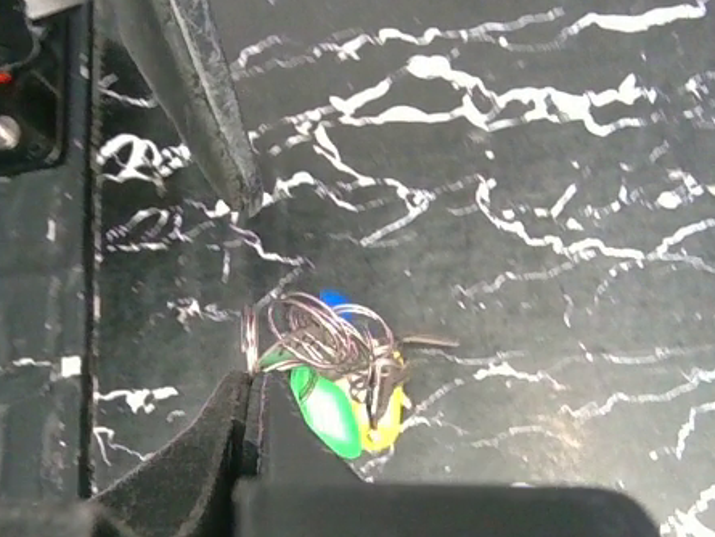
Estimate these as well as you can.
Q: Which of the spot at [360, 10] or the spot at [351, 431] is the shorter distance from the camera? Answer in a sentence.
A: Looking at the spot at [360, 10] and the spot at [351, 431], the camera sits closer to the spot at [351, 431].
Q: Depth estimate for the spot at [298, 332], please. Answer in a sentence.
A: The camera is separated from the spot at [298, 332] by 33.4 cm.
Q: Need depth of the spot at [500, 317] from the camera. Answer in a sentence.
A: The spot at [500, 317] appears at a camera distance of 32.4 cm.
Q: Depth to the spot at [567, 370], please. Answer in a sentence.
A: The camera depth at the spot at [567, 370] is 31.3 cm.
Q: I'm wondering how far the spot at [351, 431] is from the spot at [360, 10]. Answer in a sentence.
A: The direct distance between the spot at [360, 10] and the spot at [351, 431] works out to 22.1 cm.
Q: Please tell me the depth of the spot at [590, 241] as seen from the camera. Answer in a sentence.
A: In camera coordinates, the spot at [590, 241] has a depth of 32.8 cm.
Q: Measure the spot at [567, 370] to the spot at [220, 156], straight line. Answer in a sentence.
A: The 3D distance between the spot at [567, 370] and the spot at [220, 156] comes to 22.3 cm.
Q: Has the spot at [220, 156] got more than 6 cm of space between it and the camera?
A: yep
